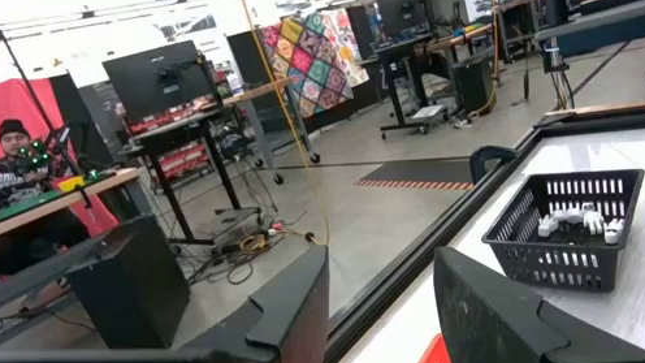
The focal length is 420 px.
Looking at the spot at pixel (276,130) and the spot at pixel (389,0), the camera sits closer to the spot at pixel (389,0).
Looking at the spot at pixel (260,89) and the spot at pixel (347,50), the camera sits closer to the spot at pixel (260,89).
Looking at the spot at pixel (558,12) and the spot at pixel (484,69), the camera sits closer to the spot at pixel (558,12).
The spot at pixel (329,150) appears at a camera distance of 5.21 m.
